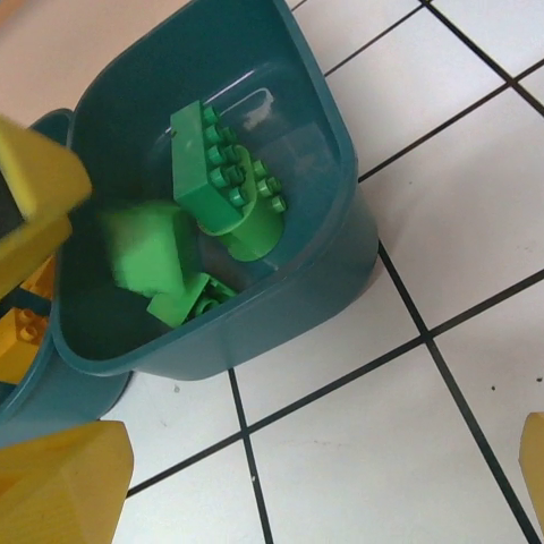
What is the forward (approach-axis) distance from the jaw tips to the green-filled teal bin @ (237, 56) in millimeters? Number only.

292

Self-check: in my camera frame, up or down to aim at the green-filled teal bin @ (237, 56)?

up

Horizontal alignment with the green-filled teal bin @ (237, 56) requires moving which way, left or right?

left

